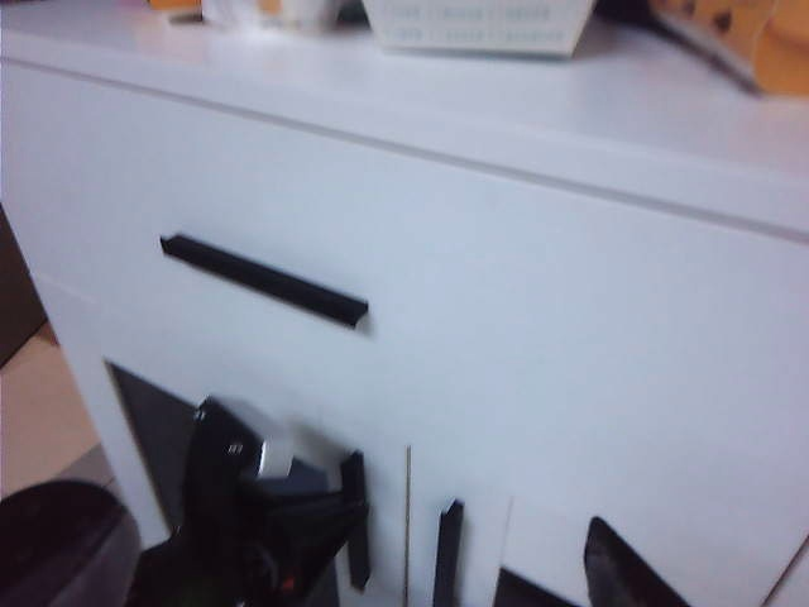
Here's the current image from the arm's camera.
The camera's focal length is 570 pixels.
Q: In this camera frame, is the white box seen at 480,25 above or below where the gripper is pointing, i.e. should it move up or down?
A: Shift up, then it points at the white box seen at 480,25.
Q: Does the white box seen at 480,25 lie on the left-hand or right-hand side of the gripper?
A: Looks like right.
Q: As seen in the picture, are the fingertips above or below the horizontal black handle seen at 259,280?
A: In the picture, the fingertips are below the horizontal black handle seen at 259,280.
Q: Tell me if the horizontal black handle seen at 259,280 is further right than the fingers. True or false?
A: False.
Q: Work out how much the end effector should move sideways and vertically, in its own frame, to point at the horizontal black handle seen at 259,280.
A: The alignment correction needed for the horizontal black handle seen at 259,280 in the gripper's own frame is 84 mm to the left and 82 mm down.
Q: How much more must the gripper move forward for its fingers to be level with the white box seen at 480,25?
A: 265 mm along the approach axis.
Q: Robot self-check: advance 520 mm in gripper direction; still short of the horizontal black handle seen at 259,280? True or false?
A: False.
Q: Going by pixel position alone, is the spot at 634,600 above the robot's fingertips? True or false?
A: False.
